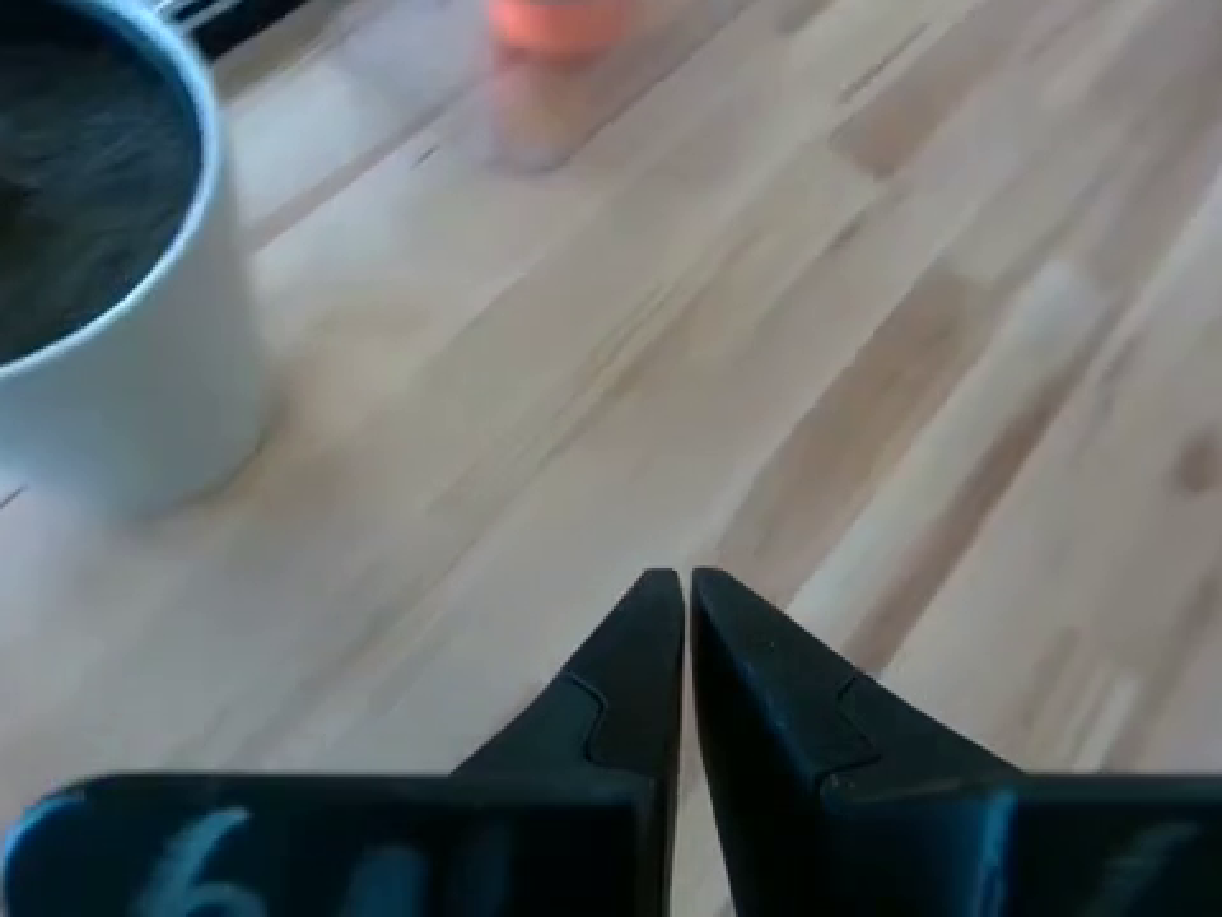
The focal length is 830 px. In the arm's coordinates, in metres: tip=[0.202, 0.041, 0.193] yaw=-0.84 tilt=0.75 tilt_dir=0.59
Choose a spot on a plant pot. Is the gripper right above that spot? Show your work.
Plant pot: pixel (120, 416)
Where the gripper would land: (577, 735)
Error right in the picture ≈ -0.133 m
Error up in the picture ≈ 0.075 m
Picture right, in the arm's axes = (cos(yaw), sin(yaw)) = (cos(-0.84), sin(-0.84)) = (0.667, -0.745)
Picture up, in the arm's axes = (-sin(yaw), cos(yaw)) = (0.745, 0.667)
Move = error right × picture right + error up × picture up = -0.133 × (0.667, -0.745) + 0.075 × (0.745, 0.667) = (-0.033, 0.149) m
Goal = tip + move = (0.202, 0.041) + (-0.033, 0.149) = (0.169, 0.190) m
Length of the move = √((-0.033)² + 0.149²) = 0.153 m
Lined up (within 0.02 m)? 0.153 ≥ 0.02, so no
